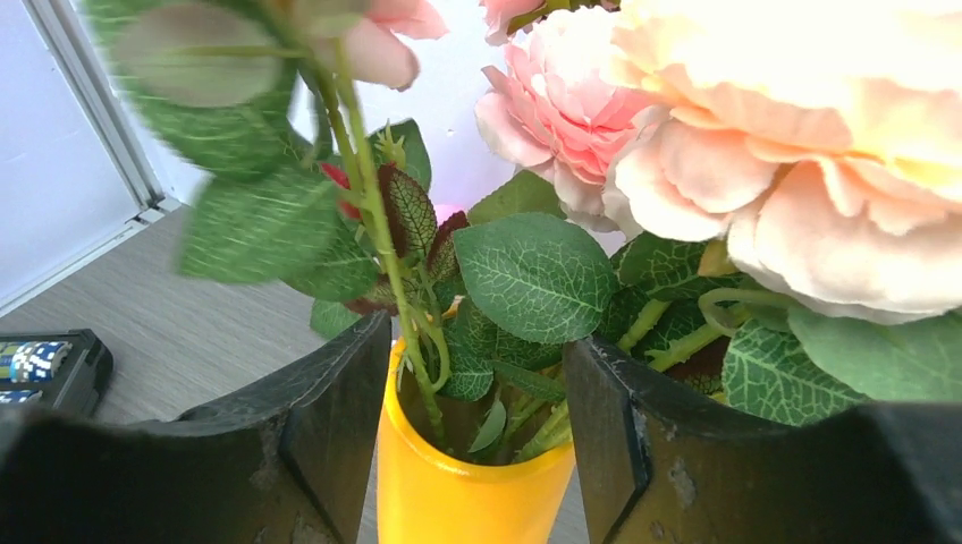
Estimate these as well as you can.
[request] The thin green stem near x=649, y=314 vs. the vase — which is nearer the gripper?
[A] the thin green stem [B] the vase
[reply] [A] the thin green stem
